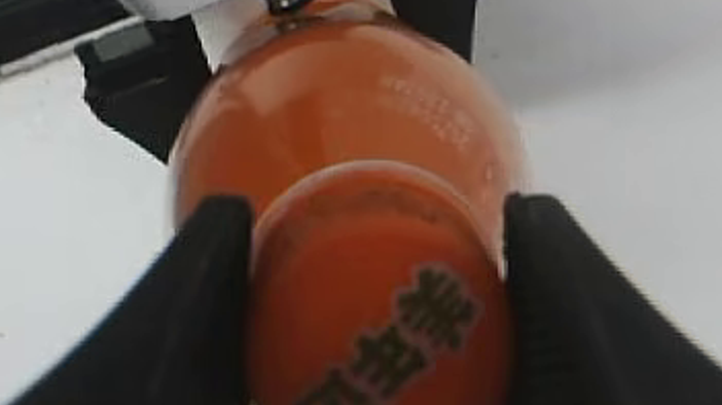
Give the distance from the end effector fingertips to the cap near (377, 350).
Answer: My estimate: 1.9 cm.
